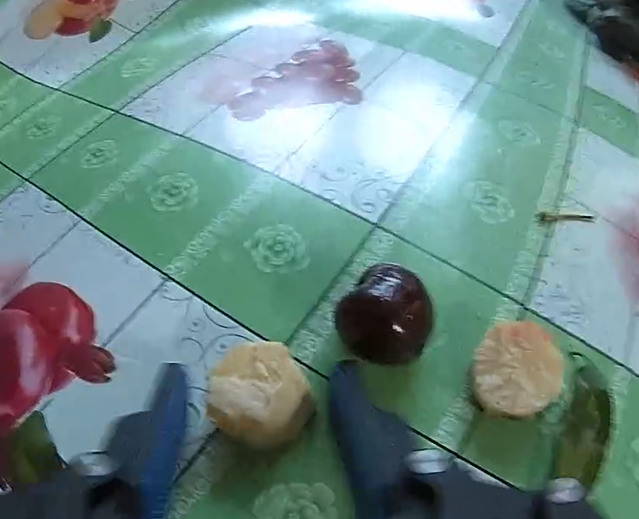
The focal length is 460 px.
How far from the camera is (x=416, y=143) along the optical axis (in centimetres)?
19.7

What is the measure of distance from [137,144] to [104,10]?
154 mm

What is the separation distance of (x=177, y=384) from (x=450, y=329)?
0.283 feet

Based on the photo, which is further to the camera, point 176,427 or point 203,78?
point 203,78

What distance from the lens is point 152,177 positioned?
0.581ft

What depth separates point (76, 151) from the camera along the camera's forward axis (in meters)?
0.19

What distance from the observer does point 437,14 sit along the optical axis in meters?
0.29

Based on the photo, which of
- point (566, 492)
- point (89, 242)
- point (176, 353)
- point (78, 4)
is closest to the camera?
point (566, 492)

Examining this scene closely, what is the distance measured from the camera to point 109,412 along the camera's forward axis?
0.12m

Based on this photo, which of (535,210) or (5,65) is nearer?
(535,210)

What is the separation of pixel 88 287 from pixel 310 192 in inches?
3.54

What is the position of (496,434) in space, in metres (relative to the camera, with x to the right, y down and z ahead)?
(0.055, 0.052, 0.123)

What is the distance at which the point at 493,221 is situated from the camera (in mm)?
172

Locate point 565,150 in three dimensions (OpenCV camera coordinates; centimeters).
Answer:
(12.7, -5.4, 20.5)

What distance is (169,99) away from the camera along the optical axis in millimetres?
212

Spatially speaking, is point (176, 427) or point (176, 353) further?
point (176, 353)

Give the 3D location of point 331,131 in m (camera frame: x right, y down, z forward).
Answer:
(0.006, -0.057, 0.199)

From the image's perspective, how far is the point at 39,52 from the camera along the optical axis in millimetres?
244

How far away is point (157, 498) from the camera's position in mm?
76

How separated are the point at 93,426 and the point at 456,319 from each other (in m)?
0.12

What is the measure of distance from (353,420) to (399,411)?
3.4cm

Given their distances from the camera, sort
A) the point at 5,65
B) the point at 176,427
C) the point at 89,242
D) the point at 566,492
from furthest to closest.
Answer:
the point at 5,65
the point at 89,242
the point at 176,427
the point at 566,492

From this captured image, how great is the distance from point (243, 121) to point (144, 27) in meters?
0.13
